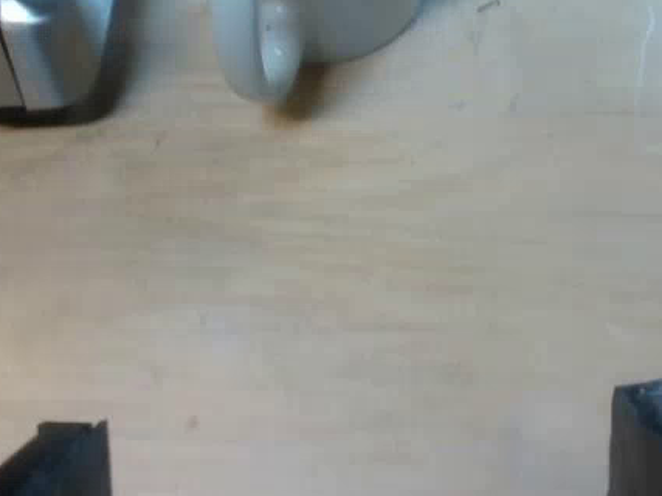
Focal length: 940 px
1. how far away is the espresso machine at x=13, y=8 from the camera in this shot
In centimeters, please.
33.4
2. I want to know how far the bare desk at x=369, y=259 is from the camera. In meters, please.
0.324
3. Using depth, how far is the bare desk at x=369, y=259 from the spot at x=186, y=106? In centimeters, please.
10.3
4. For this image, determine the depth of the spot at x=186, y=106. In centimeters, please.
37.2
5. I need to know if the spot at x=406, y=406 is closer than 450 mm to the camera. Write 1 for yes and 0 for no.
1
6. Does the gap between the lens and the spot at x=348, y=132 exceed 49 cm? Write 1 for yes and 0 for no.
0
